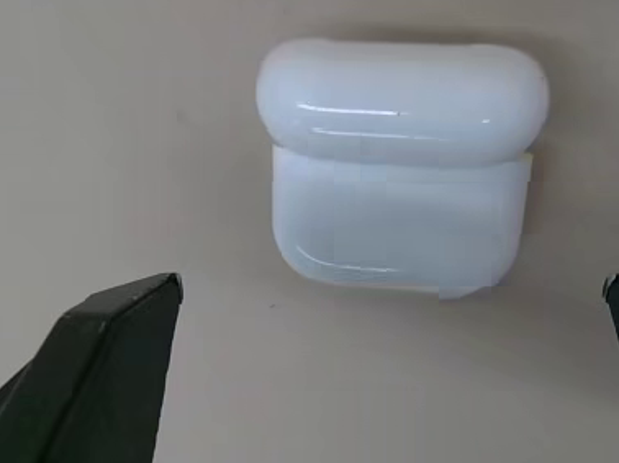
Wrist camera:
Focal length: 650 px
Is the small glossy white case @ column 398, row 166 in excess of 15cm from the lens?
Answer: No
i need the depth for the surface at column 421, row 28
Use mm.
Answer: 119
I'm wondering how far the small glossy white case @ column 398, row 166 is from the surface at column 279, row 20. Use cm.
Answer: 3.8
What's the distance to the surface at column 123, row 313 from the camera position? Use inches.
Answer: 3.0
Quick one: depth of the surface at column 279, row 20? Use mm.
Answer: 124
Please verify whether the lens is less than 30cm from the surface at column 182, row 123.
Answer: Yes
